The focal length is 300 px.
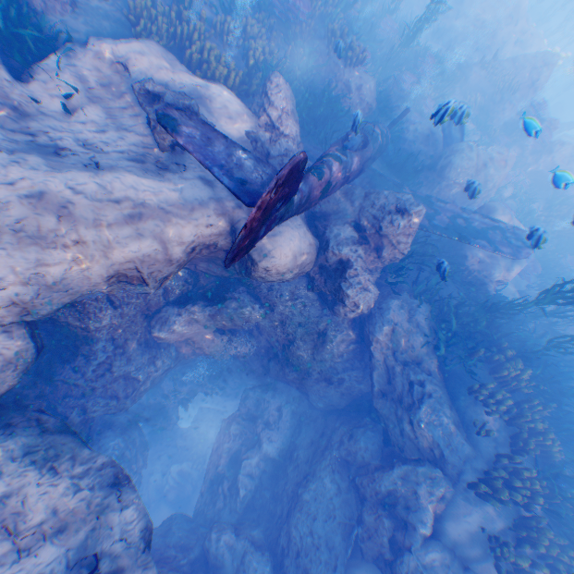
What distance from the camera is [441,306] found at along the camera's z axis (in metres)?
9.77

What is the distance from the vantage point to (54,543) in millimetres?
4721

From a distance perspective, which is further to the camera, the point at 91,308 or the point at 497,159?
the point at 497,159

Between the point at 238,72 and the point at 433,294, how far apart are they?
906 centimetres

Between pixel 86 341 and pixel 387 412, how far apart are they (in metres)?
8.44

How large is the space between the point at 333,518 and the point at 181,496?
9.91 metres

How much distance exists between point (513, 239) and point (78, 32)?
44.5 ft

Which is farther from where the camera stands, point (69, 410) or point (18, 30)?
point (69, 410)

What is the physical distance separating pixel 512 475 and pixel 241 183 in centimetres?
1011

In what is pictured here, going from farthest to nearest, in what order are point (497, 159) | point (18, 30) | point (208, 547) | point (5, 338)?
point (497, 159) → point (208, 547) → point (18, 30) → point (5, 338)

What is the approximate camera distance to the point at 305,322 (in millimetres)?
9387

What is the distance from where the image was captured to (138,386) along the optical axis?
8.97 meters

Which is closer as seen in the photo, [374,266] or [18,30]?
[18,30]

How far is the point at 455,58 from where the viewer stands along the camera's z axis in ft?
63.3

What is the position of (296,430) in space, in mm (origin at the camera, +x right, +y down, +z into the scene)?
(367, 5641, 11620)

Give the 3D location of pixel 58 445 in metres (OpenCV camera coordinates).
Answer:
(-3.97, 2.77, 5.15)

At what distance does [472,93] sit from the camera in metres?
18.7

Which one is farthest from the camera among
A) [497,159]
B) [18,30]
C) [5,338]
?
[497,159]

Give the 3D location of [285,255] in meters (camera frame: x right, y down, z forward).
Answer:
(-0.04, -0.71, 6.72)

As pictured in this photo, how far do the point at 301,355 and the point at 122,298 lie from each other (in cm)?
565

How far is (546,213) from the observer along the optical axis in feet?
57.0

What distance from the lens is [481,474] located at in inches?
305

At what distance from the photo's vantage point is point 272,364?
439 inches
